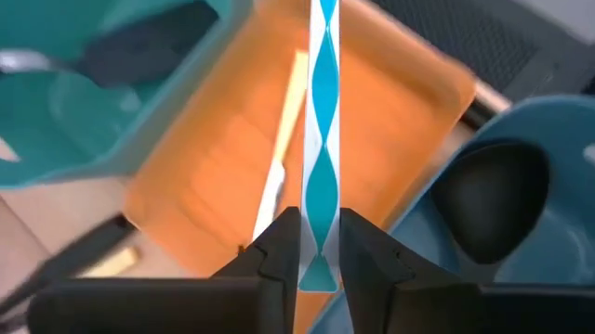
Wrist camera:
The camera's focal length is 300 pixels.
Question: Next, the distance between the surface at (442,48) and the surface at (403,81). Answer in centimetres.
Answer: Around 23 centimetres

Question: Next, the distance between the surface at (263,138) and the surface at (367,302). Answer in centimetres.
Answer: Around 25 centimetres

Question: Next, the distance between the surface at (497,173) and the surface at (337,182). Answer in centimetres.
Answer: Around 20 centimetres

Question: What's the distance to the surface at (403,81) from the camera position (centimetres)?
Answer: Around 29 centimetres

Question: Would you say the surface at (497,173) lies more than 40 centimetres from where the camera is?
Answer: No

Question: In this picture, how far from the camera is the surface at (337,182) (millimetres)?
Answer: Around 97 millimetres

